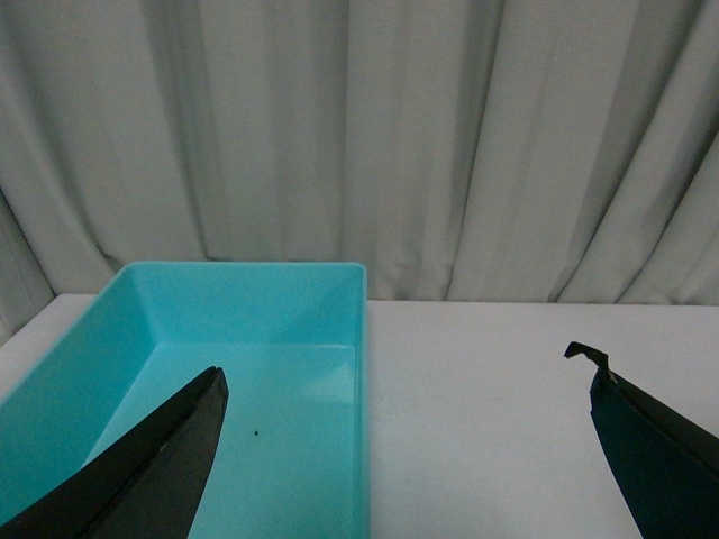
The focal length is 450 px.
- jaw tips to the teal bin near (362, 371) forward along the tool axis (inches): 7
